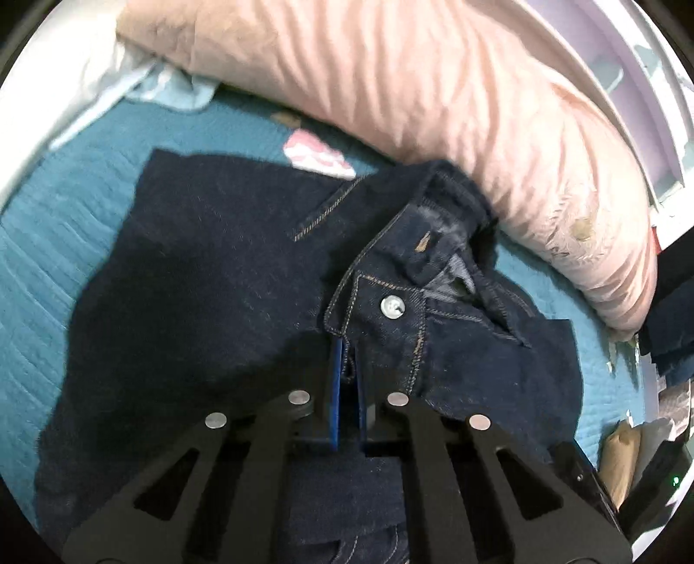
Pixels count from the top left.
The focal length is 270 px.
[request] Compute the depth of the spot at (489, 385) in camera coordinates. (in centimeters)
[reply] ~12.9 cm.
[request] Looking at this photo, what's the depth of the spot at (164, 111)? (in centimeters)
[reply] ~18.6 cm.
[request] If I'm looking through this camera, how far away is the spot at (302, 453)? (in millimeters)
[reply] ~64 mm.
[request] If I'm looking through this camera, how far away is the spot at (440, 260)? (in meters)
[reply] ~0.153 m.
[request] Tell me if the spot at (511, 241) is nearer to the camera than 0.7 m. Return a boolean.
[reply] True
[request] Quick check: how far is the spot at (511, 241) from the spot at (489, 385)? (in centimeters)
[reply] ~26.3 cm.
